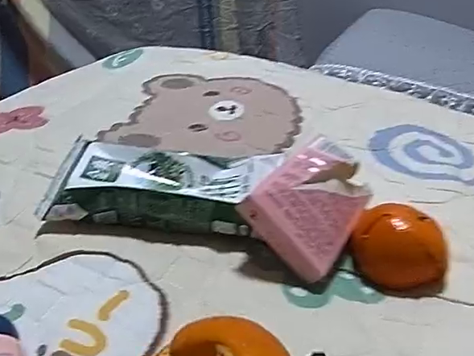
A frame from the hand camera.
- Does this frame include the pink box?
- Yes
